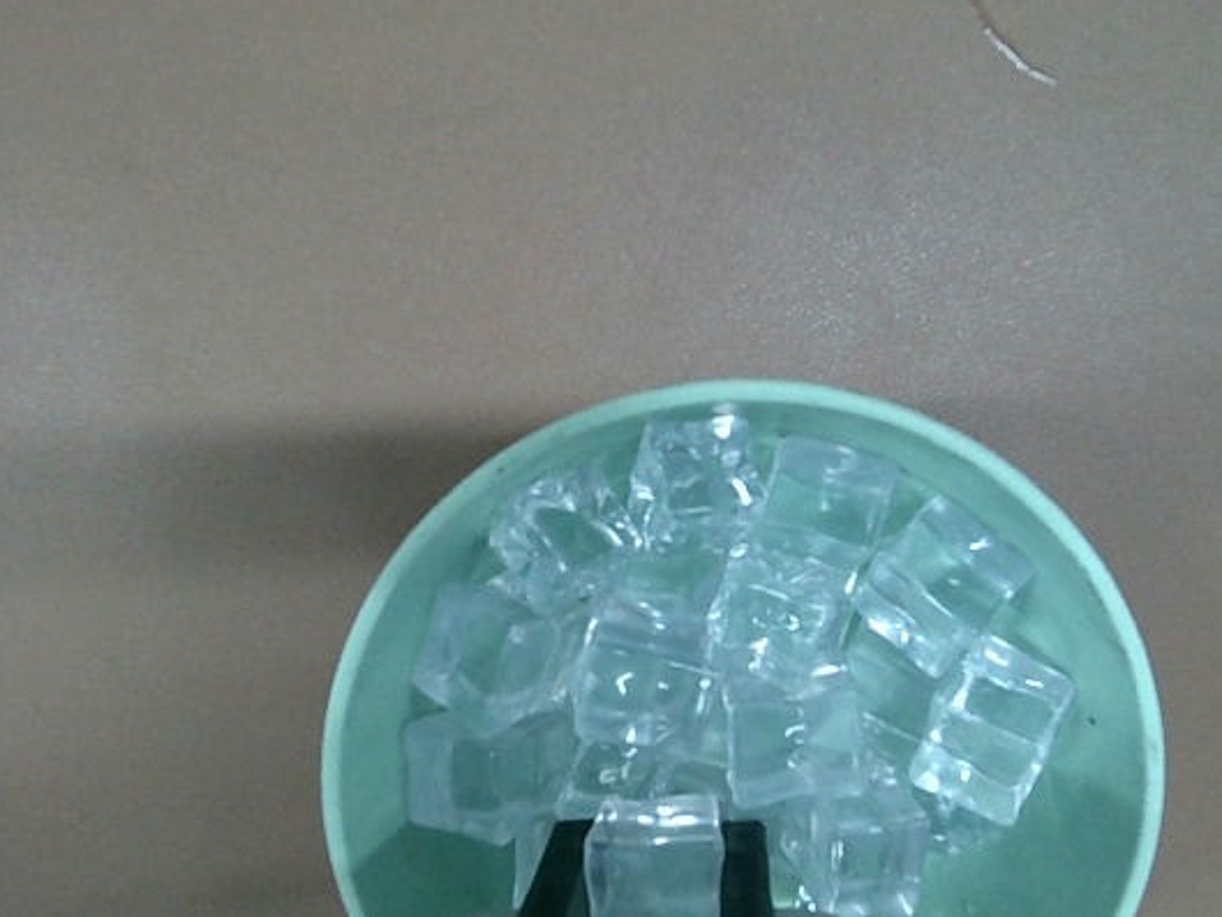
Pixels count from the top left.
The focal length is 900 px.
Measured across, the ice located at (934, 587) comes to 2.6 cm.
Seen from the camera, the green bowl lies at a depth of 15.7 cm.
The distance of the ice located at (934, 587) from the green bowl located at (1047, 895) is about 5.8 cm.
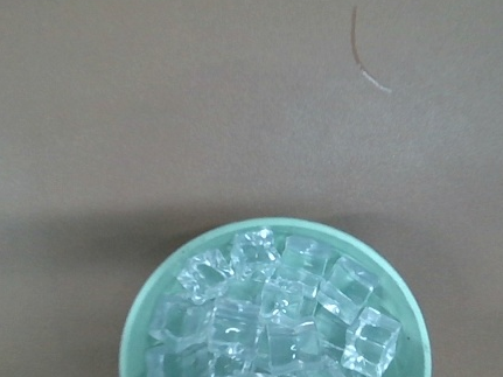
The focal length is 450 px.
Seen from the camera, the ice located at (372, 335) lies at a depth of 21.1 cm.
